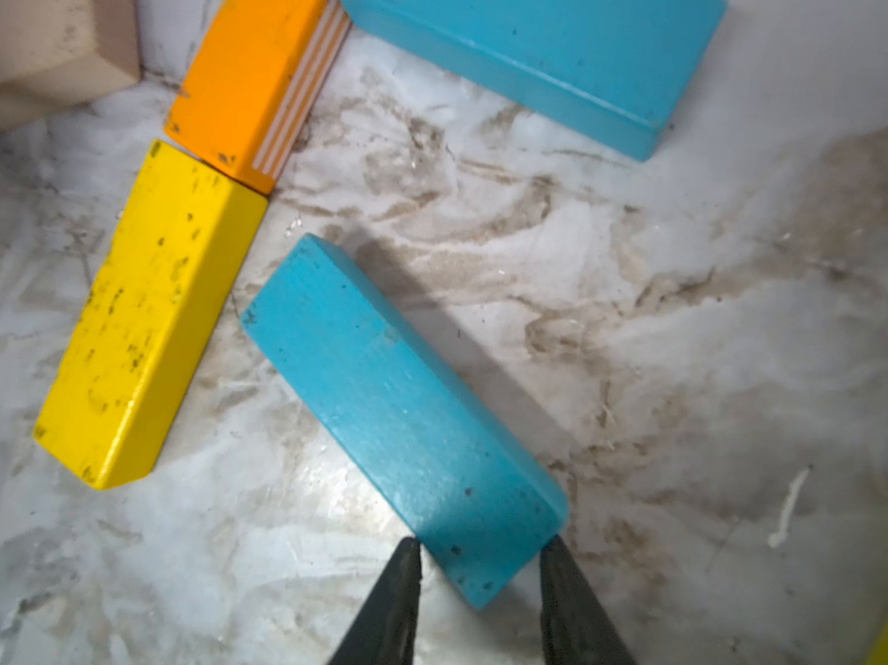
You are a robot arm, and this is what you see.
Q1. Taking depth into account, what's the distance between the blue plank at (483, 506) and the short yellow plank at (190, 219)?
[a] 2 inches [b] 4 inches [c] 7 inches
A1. [b] 4 inches

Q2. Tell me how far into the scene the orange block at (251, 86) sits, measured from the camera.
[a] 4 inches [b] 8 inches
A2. [a] 4 inches

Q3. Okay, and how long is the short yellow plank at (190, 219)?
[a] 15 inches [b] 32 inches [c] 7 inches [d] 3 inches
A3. [d] 3 inches

